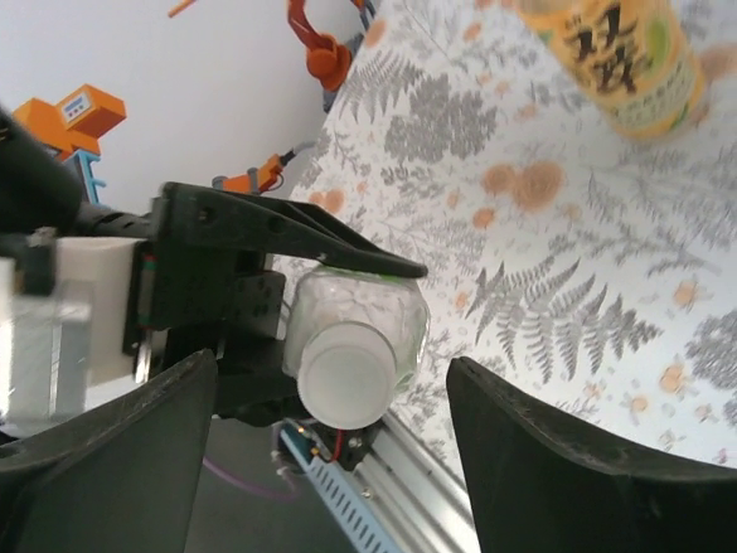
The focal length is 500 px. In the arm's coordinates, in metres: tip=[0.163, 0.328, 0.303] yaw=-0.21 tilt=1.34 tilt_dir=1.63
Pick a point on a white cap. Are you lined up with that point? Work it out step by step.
White cap: at (347, 377)
Going straight down, the gripper lands at: (351, 368)
Offset right in the image ≈ -0.003 m
Offset up in the image ≈ -0.003 m
Image right, in the arm's axes = (cos(yaw), sin(yaw)) = (cos(-0.21), sin(-0.21)) = (0.978, -0.208)
Image up, in the arm's axes = (-sin(yaw), cos(yaw)) = (0.208, 0.978)
Move = offset right × image right + offset up × image up = -0.003 × (0.978, -0.208) + (-0.003) × (0.208, 0.978) = (-0.004, -0.002) m
Target = tip + move = (0.163, 0.328) + (-0.004, -0.002) = (0.159, 0.326) m
Distance to move = √((-0.004)² + (-0.002)²) = 0.004 m
Lined up (within 0.02 m)? 0.004 < 0.02, so yes
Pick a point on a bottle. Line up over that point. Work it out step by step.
Bottle: at (357, 326)
Going straight down, the gripper lands at: (351, 368)
Offset right in the image ≈ -0.001 m
Offset up in the image ≈ 0.014 m
Image right, in the arm's axes = (cos(yaw), sin(yaw)) = (cos(-0.21), sin(-0.21)) = (0.978, -0.208)
Image up, in the arm's axes = (-sin(yaw), cos(yaw)) = (0.208, 0.978)
Move = offset right × image right + offset up × image up = -0.001 × (0.978, -0.208) + 0.014 × (0.208, 0.978) = (0.002, 0.014) m
Target = tip + move = (0.163, 0.328) + (0.002, 0.014) = (0.165, 0.342) m
Distance to move = √(0.002² + 0.014²) = 0.014 m
Lined up already (within 0.02 m)? 0.014 < 0.02, so yes
